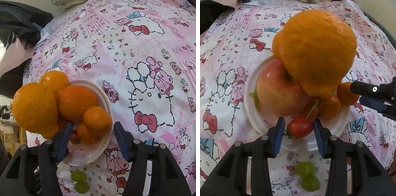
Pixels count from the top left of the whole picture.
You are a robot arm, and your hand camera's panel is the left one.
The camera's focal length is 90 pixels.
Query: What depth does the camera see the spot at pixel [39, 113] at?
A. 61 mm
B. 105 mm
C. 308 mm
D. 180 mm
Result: B.
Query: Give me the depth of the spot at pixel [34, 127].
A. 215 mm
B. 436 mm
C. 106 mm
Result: C.
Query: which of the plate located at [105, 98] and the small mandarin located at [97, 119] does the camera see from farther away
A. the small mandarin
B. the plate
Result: B.
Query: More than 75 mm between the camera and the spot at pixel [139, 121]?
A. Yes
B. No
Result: A.
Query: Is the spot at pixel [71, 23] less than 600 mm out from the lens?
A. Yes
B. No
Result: A.
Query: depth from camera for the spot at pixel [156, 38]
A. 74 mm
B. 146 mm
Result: B.
